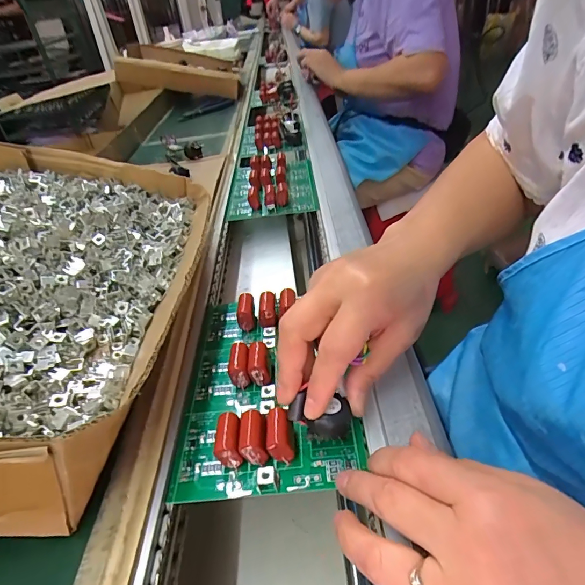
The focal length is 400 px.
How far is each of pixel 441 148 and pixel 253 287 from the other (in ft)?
2.82

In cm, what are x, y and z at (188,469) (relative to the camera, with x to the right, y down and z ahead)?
(-6.6, 11.2, 25.6)

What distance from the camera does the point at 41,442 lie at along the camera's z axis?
0.18 metres

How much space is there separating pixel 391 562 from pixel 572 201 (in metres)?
0.22

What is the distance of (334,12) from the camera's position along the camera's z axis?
2.04 metres

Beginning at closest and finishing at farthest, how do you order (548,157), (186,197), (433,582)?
(433,582)
(548,157)
(186,197)

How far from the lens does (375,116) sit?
1075 millimetres

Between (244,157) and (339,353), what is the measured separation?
58.6cm

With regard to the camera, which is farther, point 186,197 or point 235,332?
point 186,197

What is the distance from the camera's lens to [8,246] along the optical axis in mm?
339

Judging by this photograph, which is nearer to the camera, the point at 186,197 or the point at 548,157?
the point at 548,157

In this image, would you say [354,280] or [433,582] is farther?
[354,280]

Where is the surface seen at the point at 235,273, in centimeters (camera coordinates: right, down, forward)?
(-7.8, -2.5, 54.6)

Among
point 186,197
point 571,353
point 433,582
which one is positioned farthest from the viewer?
point 186,197

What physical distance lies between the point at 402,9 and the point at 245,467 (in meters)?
0.97

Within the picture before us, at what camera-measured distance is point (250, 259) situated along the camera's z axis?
1.754ft

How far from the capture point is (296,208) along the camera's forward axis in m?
0.53

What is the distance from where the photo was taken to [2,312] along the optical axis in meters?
0.31

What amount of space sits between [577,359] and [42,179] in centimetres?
48.7

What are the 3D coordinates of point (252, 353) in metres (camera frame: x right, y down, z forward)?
(-0.030, 0.045, 0.301)

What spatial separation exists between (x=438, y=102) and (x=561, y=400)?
995 millimetres

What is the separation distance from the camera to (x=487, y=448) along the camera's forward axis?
33.4 cm

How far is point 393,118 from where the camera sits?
1049 millimetres
